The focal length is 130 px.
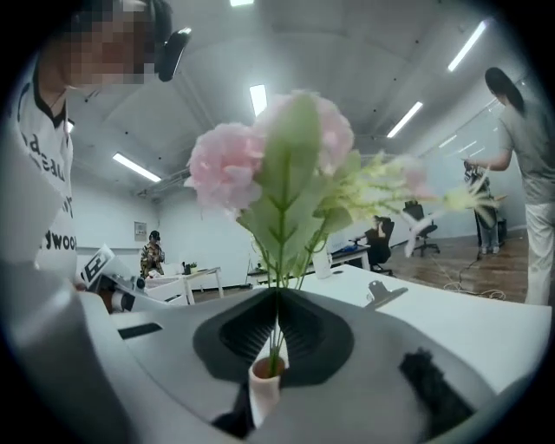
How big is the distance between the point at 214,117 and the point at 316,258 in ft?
10.00

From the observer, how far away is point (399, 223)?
124.16 inches

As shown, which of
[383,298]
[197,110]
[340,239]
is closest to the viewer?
[383,298]

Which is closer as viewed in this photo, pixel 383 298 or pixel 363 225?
pixel 383 298

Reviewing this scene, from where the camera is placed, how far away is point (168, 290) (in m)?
0.71

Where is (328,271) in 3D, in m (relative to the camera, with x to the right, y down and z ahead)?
(0.265, 0.266, 0.643)

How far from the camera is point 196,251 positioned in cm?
338.0

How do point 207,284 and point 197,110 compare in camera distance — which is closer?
point 197,110

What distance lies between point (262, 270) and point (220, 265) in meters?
2.56

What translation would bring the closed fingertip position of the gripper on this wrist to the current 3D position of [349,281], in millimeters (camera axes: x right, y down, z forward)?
(333, 222, 423)

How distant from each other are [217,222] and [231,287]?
6.006ft

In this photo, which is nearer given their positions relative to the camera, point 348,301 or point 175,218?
point 348,301

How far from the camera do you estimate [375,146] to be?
330.3cm

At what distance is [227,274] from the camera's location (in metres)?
3.25

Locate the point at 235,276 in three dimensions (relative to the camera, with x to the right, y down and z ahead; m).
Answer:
(-1.131, 1.445, 3.228)

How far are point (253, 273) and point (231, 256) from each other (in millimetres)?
2329

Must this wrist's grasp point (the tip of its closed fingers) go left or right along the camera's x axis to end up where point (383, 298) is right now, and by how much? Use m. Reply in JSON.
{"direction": "right", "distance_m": 0.311}

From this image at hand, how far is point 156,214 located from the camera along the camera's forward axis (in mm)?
3596

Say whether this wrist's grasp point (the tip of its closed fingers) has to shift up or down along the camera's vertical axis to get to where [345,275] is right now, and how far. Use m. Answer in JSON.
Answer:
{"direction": "down", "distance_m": 0.230}

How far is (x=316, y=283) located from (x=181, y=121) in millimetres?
3249

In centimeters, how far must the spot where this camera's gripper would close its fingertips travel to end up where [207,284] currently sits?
390.3

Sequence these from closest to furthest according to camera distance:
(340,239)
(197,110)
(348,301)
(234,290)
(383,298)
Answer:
(383,298)
(348,301)
(340,239)
(197,110)
(234,290)

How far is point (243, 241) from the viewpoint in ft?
10.96

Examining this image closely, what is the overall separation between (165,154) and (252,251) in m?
3.29

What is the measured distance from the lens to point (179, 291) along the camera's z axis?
813mm

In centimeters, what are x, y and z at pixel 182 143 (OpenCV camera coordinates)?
(-214.1, -175.3, 228.6)

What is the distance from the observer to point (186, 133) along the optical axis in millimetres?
2105
